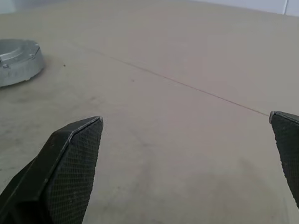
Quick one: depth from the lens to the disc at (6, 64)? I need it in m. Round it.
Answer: 0.30
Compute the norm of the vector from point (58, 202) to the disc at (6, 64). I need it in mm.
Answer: 288
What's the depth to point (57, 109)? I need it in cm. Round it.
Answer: 28
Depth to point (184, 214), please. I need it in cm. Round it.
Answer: 16
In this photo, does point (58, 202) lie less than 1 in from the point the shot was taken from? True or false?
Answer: False.
